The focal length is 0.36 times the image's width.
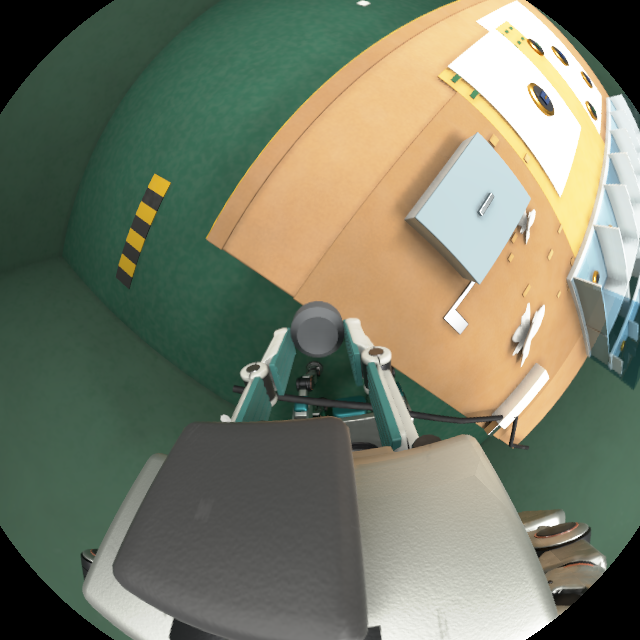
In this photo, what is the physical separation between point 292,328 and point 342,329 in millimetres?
40

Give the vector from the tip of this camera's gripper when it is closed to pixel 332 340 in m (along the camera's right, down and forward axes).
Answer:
(0.011, -0.004, 0.007)

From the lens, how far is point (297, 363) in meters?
1.26

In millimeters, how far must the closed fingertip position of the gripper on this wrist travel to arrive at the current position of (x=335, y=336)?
17

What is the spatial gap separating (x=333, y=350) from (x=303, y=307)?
1.68 inches

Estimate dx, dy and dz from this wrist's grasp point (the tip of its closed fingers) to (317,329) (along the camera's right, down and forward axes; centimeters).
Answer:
(-0.1, -1.3, 0.4)

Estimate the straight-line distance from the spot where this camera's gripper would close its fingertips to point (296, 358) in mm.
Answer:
1100

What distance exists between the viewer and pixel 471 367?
432 millimetres

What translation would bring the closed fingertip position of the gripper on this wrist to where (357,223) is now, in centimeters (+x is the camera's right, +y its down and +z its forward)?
(6.1, -17.5, 17.1)

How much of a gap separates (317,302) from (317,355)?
1.71 inches

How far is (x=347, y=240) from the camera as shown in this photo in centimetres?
35.2

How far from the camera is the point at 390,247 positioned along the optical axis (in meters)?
0.35

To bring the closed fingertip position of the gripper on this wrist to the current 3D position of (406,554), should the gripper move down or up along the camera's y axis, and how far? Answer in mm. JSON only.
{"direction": "down", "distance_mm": 20}

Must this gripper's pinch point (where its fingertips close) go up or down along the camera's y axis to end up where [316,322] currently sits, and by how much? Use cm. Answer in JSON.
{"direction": "up", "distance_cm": 1.8}

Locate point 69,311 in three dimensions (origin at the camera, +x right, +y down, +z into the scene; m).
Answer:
(-1.651, -0.056, 0.856)

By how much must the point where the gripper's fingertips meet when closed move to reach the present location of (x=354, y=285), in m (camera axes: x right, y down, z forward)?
(0.059, -0.078, 0.206)

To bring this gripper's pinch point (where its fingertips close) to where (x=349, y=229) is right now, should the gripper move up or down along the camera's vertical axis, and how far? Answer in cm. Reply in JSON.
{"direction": "up", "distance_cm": 16.5}

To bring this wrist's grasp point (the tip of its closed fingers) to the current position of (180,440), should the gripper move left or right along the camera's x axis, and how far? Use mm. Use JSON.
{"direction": "left", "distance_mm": 23}

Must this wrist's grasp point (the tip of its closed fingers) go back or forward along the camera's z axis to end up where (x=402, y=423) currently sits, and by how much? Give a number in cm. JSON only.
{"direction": "back", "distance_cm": 9.7}

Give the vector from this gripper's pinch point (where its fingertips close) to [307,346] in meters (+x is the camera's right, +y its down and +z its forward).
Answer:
(-0.009, 0.001, 0.009)
